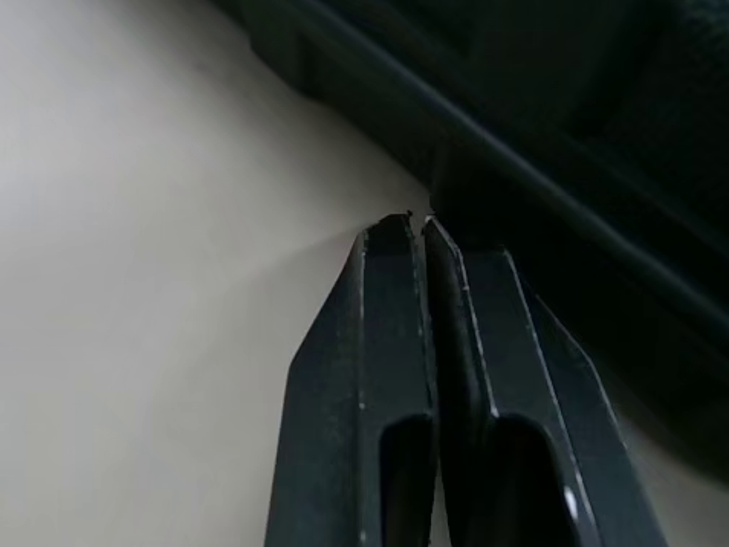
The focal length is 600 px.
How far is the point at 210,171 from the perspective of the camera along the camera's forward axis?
114mm

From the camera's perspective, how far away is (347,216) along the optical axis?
0.359 ft

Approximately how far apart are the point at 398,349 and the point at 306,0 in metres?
0.059

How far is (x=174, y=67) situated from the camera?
0.131 meters

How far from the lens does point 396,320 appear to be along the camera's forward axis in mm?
64

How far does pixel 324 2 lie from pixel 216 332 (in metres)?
0.054

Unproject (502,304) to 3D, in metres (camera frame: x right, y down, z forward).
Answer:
(0.015, 0.003, 0.065)

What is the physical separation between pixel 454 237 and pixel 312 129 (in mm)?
55

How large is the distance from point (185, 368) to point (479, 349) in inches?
1.99

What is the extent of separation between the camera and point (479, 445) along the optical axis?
0.057 metres

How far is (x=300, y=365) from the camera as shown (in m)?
0.062

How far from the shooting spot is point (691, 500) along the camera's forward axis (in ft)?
0.261

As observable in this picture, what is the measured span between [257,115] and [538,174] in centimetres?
7.2

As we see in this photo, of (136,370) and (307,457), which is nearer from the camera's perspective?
(307,457)

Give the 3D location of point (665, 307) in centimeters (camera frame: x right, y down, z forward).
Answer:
(3.5, 0.4, 6.8)

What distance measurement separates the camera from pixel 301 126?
12.2 cm

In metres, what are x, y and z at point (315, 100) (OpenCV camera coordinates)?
(-0.010, -0.036, 0.126)

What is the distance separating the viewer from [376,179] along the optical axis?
11.5 centimetres

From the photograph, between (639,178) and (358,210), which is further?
(358,210)

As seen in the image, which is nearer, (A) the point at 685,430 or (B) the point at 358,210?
(A) the point at 685,430

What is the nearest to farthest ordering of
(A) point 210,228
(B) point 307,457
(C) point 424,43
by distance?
(B) point 307,457
(C) point 424,43
(A) point 210,228

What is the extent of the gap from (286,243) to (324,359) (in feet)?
0.152

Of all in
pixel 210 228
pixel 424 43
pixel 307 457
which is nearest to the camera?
pixel 307 457
